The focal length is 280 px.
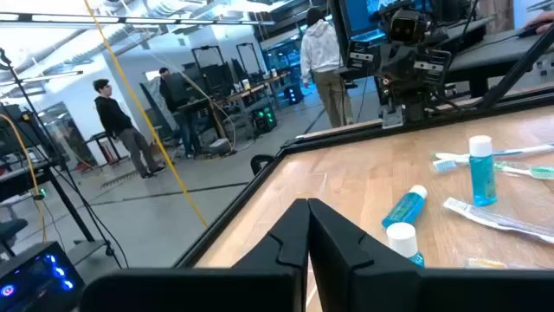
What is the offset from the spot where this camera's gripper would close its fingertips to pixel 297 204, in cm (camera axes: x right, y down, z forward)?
(-0.4, -0.3, -0.9)

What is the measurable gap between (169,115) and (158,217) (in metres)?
2.362

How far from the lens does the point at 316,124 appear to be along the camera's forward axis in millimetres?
4314

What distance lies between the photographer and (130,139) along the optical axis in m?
4.140

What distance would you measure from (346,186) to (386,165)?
9.5 centimetres

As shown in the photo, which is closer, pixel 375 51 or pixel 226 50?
pixel 375 51

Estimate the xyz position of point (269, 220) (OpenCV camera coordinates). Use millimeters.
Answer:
(-17, 110, 503)

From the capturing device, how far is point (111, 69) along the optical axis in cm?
521.2

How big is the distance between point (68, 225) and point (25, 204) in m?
0.802

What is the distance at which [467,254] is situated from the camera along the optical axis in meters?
0.297

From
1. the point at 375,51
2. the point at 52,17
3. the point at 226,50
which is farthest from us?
the point at 226,50

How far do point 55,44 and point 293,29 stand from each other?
422.2 cm

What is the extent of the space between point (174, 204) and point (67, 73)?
379.1 cm

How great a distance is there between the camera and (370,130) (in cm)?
73.5

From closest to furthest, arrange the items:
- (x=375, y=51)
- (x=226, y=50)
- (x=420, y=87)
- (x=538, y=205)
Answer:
(x=538, y=205) → (x=375, y=51) → (x=420, y=87) → (x=226, y=50)

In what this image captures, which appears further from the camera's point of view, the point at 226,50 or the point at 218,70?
the point at 226,50

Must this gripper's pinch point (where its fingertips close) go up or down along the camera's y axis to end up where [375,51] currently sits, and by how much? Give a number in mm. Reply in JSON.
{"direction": "up", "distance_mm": 220}

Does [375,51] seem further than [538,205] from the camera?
Yes

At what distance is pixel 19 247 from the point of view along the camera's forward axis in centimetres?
279.7

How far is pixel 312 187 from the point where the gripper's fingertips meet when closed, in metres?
0.467

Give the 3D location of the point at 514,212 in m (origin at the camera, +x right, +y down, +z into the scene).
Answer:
(0.279, 0.064, 0.329)

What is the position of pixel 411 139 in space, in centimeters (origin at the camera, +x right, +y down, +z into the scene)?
(29.8, -4.2, 63.0)

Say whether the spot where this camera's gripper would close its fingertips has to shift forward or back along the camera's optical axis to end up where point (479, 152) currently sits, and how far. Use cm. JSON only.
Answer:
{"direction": "forward", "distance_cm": 22.8}

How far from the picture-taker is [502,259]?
0.277 meters

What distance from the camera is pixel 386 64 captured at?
0.473 meters

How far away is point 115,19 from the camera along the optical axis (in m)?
4.612

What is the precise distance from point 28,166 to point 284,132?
10.572 feet
